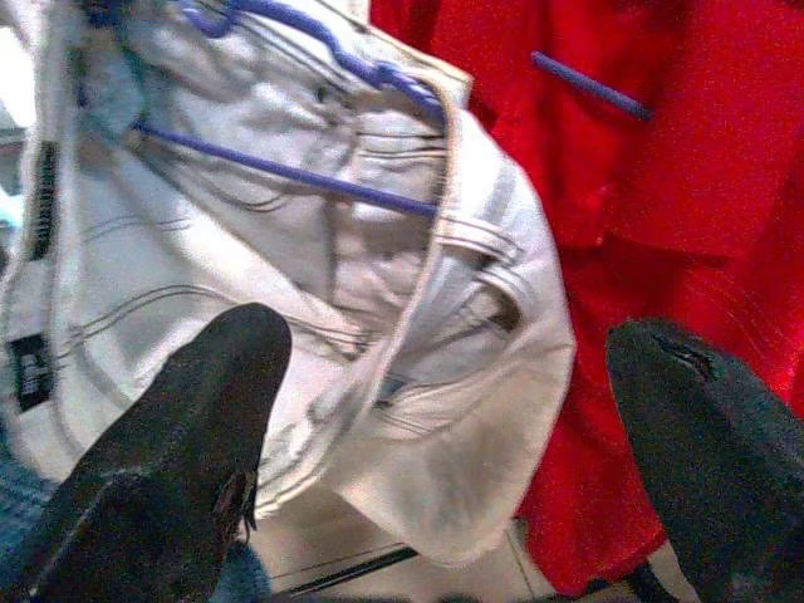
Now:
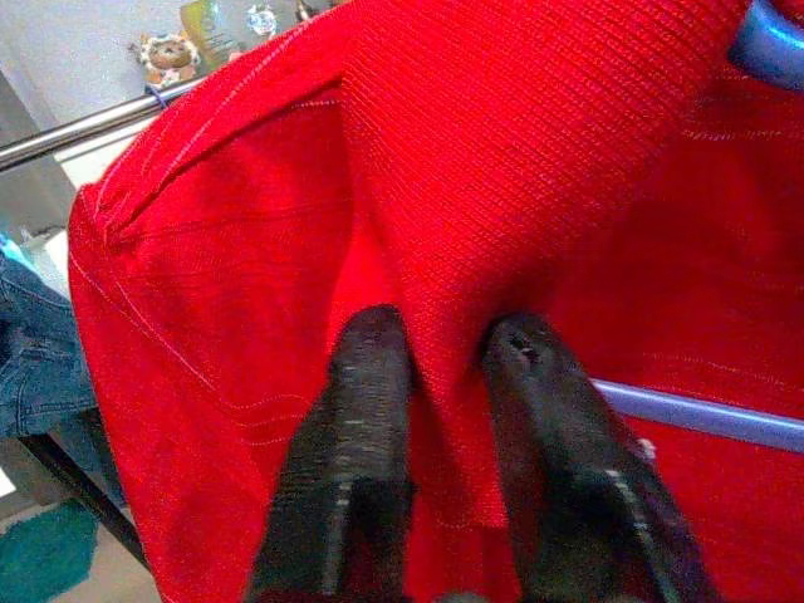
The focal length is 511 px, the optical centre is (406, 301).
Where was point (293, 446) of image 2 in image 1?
on the gripper
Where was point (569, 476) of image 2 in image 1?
on the gripper
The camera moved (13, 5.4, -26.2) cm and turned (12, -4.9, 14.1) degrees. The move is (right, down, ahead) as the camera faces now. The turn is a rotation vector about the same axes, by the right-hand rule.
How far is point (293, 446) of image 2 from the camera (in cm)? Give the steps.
Match in image 1: it moves with the camera, so can't triangulate
Depth by eye ≈ 6.6 cm
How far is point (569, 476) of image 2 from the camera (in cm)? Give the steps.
Match in image 1: it moves with the camera, so can't triangulate
Depth by eye ≈ 5.9 cm
